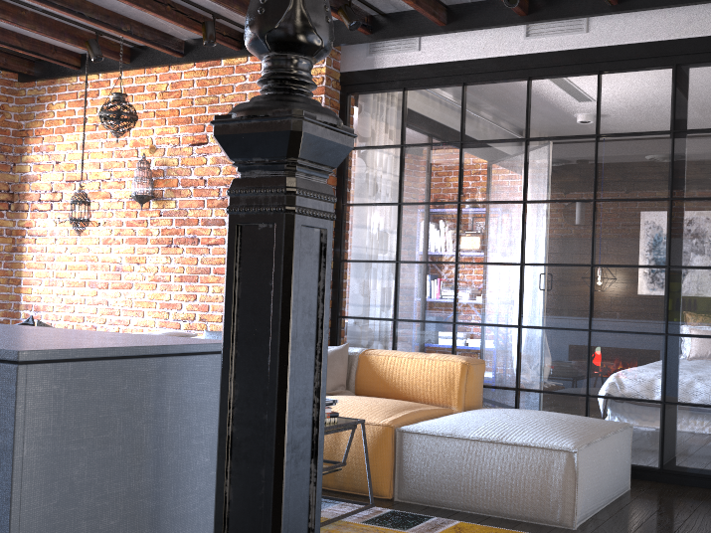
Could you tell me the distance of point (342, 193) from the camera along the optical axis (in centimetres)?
591

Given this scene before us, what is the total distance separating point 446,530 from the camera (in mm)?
3587

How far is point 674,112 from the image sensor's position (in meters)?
4.82

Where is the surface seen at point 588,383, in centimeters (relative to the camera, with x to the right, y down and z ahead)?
(134, 67, 499)

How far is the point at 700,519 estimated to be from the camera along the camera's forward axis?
12.9 feet

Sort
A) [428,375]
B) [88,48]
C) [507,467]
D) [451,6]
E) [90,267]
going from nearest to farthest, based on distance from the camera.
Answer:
[507,467]
[428,375]
[451,6]
[88,48]
[90,267]

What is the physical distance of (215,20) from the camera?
5706mm

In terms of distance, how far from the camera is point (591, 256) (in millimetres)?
5014

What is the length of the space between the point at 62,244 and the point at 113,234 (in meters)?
0.55

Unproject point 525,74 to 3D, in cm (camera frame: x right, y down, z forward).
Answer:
(102, -116, 528)

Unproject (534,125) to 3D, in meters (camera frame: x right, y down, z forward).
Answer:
(1.07, -0.84, 5.25)

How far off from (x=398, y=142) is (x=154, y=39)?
1.85 m

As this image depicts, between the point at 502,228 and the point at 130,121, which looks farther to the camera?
the point at 130,121

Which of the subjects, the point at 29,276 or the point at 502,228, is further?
the point at 29,276

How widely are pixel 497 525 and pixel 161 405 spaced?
7.74 ft

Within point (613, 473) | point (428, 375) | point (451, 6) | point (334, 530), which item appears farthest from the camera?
point (451, 6)

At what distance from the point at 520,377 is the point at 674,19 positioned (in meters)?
2.21

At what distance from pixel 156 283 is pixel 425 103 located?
236 centimetres

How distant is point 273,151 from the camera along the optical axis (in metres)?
1.57

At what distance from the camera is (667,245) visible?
15.8 feet

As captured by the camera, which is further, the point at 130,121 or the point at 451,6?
the point at 130,121

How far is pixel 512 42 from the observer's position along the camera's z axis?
531 cm

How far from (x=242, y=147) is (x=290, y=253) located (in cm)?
21
